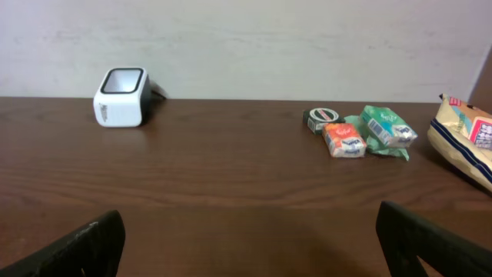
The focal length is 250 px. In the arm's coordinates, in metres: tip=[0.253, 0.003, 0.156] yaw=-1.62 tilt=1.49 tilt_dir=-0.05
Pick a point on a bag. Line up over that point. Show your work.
Bag: at (465, 138)
Going straight down, the gripper lands: below the image
Offset right in the image ≈ 0.321 m
Offset up in the image ≈ 0.250 m
Image right, in the arm's axes = (cos(yaw), sin(yaw)) = (cos(-1.62), sin(-1.62)) = (-0.049, -0.999)
Image up, in the arm's axes = (-sin(yaw), cos(yaw)) = (0.999, -0.049)
Move = offset right * image right + offset up * image up = 0.321 * (-0.049, -0.999) + 0.250 * (0.999, -0.049) = (0.234, -0.333) m
New position = tip + move = (0.253, 0.003) + (0.234, -0.333) = (0.487, -0.330) m
Distance to move = sqrt(0.234^2 + (-0.333)^2) = 0.407 m
Lined up before moving (within 0.02 m)? 0.407 >= 0.02, so no
